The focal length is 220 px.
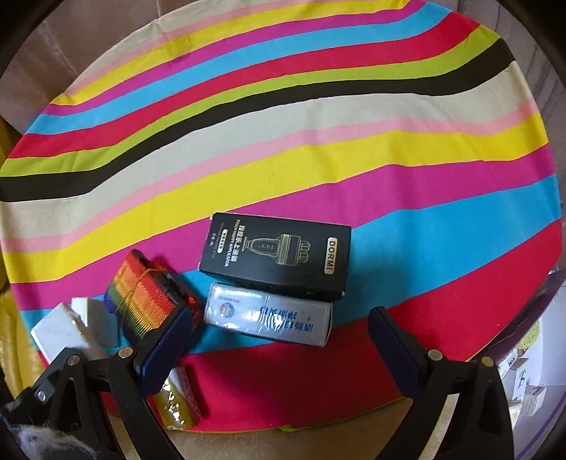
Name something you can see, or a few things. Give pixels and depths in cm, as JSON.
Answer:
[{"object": "white-and-blue box", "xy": [269, 315], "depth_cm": 11.1}, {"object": "rainbow strap roll", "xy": [149, 297], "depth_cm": 12.3}, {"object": "black box", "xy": [279, 255], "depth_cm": 11.4}]

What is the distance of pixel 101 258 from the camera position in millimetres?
184

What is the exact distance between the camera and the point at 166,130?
24.0cm

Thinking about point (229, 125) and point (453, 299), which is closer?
point (453, 299)

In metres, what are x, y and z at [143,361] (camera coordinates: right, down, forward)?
(-0.050, 0.043, 0.061)

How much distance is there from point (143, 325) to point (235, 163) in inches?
6.18

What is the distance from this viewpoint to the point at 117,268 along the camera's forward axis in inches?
6.91

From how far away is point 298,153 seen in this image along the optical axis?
0.184 meters

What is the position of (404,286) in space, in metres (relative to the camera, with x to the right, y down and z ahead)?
(0.087, 0.029, 0.131)

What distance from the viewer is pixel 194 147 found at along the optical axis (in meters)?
0.212

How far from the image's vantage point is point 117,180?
0.731ft

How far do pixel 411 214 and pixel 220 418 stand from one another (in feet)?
0.691

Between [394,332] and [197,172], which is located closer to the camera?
[394,332]

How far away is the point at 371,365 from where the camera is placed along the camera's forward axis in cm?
11.5

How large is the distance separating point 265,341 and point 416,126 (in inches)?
10.17

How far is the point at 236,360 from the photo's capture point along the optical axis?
0.134m

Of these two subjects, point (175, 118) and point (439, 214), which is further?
point (175, 118)
